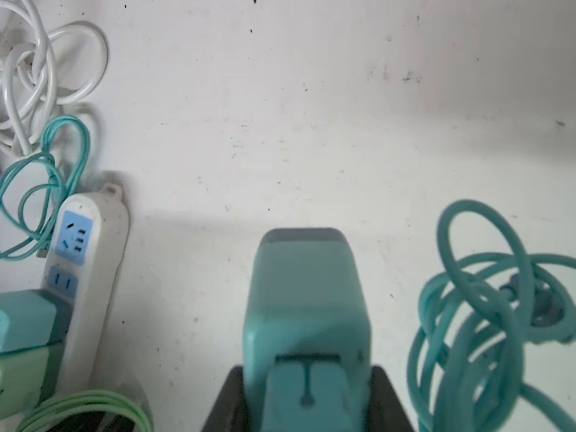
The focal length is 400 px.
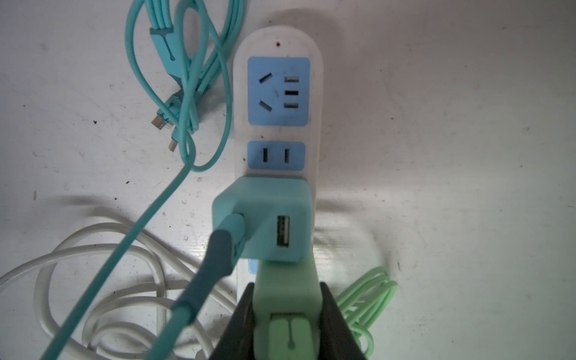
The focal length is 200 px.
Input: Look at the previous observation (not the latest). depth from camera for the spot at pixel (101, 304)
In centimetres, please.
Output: approximately 33.3 centimetres
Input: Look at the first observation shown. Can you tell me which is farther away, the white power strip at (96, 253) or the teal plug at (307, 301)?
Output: the white power strip
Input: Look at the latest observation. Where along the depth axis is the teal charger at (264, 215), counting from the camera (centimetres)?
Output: approximately 8.4 centimetres
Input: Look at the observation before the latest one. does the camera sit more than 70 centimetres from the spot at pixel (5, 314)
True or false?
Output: false
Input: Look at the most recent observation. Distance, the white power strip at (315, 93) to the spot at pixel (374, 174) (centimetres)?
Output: approximately 7.2 centimetres
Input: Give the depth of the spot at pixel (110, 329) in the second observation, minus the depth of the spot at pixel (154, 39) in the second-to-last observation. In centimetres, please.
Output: -18.1 centimetres
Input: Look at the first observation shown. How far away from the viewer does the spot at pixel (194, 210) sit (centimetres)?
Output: approximately 30.8 centimetres
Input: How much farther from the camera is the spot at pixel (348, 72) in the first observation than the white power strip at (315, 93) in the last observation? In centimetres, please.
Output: 14.5 centimetres
